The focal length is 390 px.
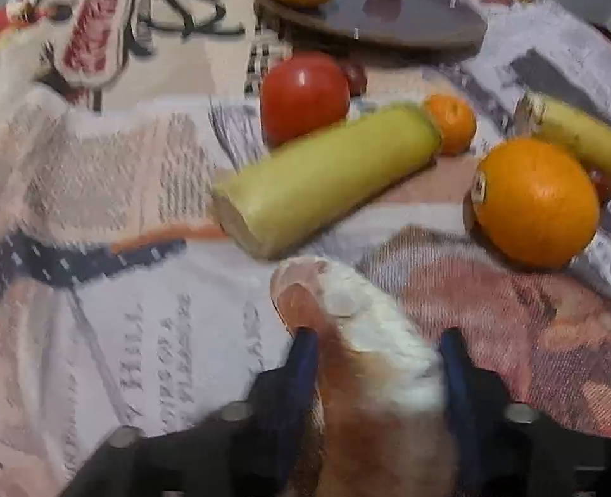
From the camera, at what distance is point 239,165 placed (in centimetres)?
18.6

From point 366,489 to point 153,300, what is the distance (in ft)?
0.344

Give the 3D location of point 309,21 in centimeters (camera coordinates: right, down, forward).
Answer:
(-0.3, -14.5, 22.2)

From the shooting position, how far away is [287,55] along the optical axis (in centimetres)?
23.9

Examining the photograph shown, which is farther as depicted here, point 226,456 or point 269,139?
point 269,139

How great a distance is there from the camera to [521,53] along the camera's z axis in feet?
0.877

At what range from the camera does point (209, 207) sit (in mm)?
174

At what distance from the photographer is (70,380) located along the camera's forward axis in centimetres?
12.9

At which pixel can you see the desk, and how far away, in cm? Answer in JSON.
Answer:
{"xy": [64, 275], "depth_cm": 15.3}

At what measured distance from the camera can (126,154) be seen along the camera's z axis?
0.191 meters

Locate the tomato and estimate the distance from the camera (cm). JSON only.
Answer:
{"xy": [304, 97], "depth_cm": 17.1}

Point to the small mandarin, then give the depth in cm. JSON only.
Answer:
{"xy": [450, 124], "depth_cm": 18.2}

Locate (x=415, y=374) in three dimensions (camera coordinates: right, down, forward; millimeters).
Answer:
(28, 34, 97)

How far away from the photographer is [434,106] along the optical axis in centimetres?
18.4

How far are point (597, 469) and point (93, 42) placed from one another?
37.0cm

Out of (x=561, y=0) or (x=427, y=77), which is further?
(x=561, y=0)

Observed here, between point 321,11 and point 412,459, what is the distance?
0.982 feet

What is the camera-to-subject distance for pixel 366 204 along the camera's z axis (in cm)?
17.4

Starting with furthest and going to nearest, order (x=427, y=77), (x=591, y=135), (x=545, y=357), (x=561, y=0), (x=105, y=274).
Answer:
1. (x=561, y=0)
2. (x=427, y=77)
3. (x=591, y=135)
4. (x=105, y=274)
5. (x=545, y=357)

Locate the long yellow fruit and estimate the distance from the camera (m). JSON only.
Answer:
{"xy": [330, 174], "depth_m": 0.153}

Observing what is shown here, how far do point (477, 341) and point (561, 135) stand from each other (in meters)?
0.152
